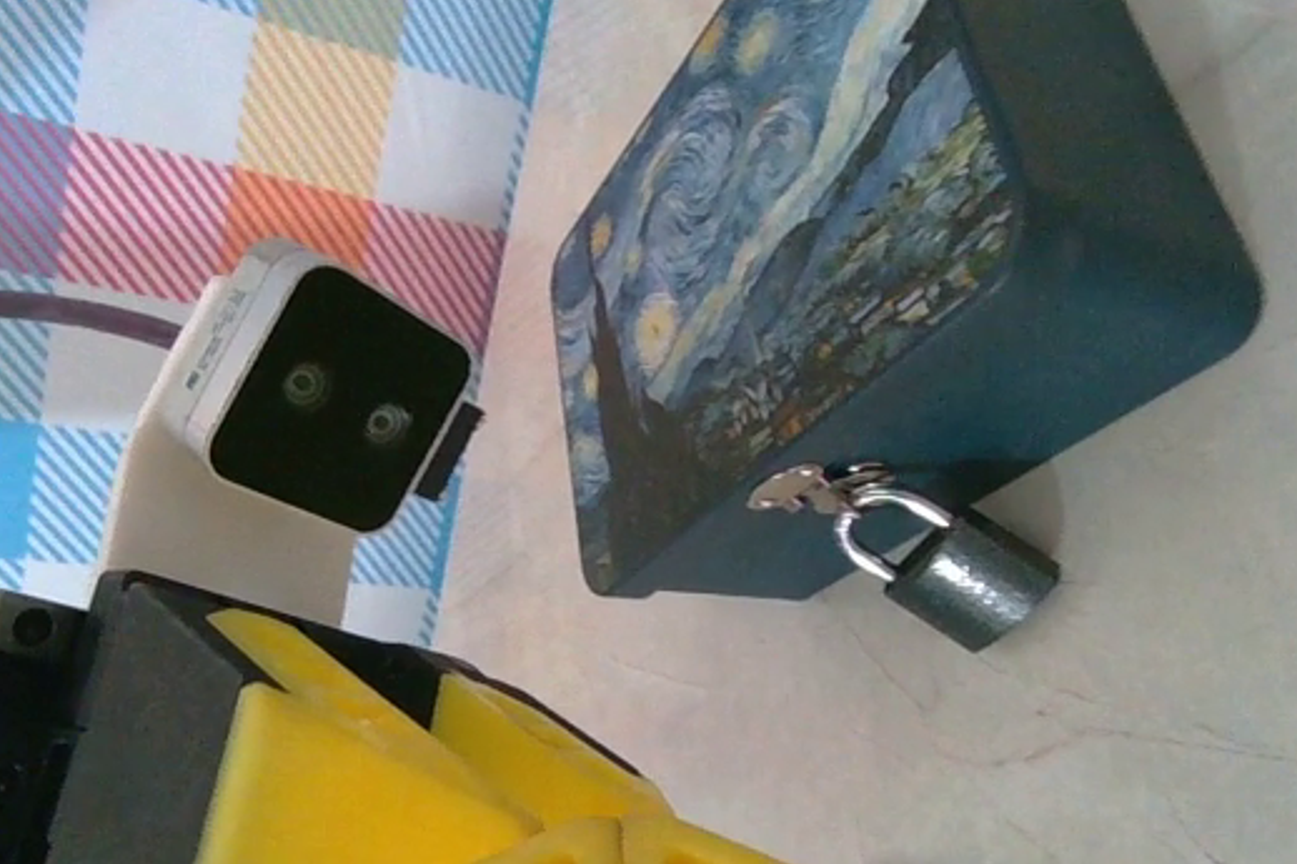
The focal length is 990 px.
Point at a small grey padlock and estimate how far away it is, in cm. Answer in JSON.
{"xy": [975, 582], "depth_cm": 23.3}
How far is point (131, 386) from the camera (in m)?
0.606
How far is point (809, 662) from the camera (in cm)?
31.5
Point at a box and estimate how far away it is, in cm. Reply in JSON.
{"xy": [870, 219], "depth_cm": 19.7}
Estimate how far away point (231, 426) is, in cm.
16.6
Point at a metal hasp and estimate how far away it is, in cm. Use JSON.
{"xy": [807, 494], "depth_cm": 23.7}
